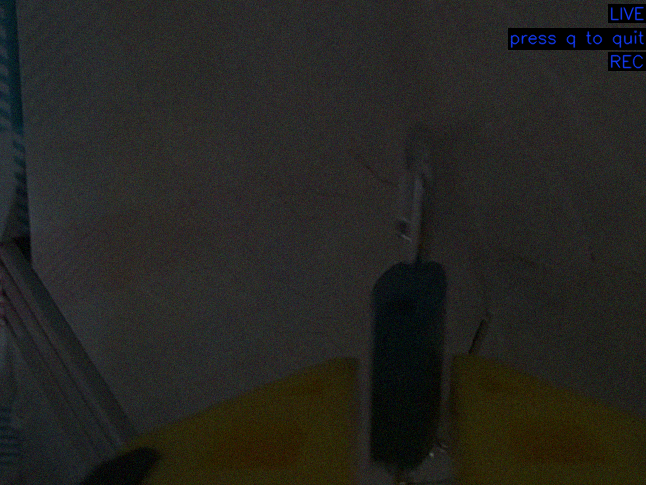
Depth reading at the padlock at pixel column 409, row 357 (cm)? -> 8.9 cm.
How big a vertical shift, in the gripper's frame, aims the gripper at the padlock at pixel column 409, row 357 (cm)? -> 0.7 cm up.
